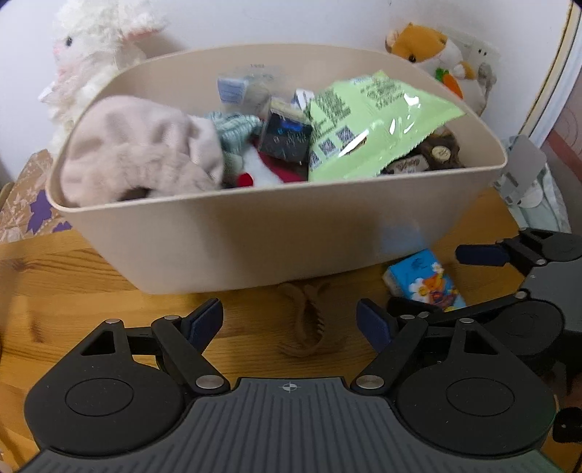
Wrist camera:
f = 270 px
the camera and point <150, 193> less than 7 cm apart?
no
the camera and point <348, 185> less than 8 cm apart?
no
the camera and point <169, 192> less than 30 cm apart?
yes
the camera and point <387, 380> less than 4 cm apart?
no
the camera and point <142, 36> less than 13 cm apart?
no
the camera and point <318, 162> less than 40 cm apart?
yes
